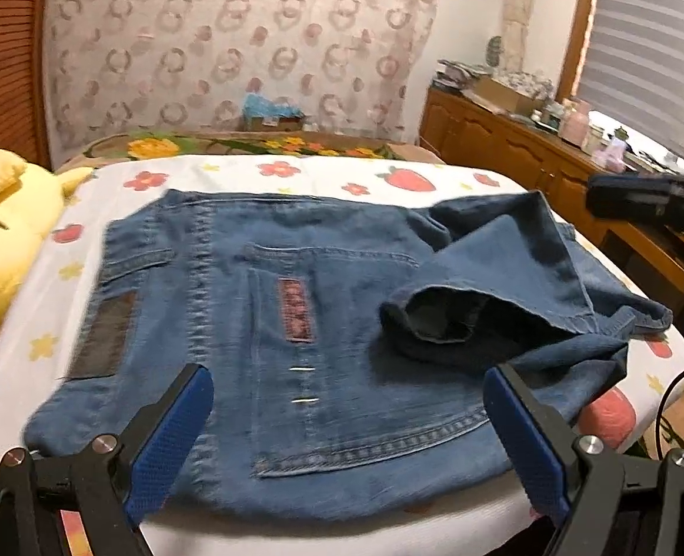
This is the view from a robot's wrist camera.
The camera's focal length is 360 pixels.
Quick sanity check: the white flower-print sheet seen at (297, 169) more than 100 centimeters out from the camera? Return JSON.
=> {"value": false}
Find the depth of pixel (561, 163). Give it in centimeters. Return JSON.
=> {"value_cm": 132.0}
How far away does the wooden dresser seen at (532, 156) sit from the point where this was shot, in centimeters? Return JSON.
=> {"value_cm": 146.6}
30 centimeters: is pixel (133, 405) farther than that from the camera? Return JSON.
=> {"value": false}
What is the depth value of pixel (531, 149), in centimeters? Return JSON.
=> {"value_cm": 146.4}
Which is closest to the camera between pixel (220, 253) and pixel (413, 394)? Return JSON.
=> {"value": "pixel (413, 394)"}
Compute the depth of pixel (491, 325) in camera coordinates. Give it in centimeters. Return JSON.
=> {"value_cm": 22.4}
